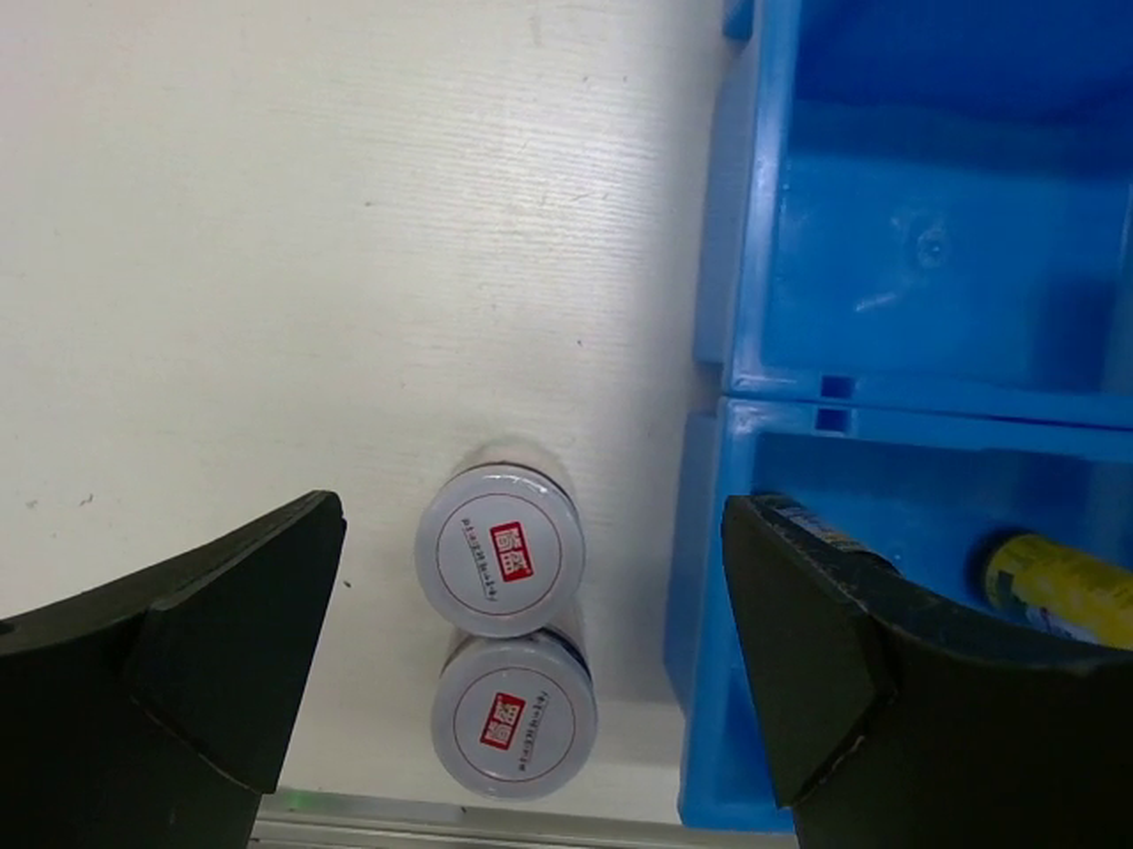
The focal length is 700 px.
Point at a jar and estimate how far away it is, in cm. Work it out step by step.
Location: (501, 549)
Endpoints: (417, 566), (577, 517)
Size in the image = sqrt((577 - 417)^2 + (566 - 517)^2) = 167 px
Actual size ≈ 5.9 cm
Distance from the camera = focal length * actual size / size in the image = 700 * 5.9 / 167 = 24.7 cm
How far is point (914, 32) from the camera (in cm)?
25.7
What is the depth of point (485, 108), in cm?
32.1
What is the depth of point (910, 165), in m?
0.326
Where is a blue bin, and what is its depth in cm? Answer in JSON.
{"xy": [923, 175], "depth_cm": 32.7}
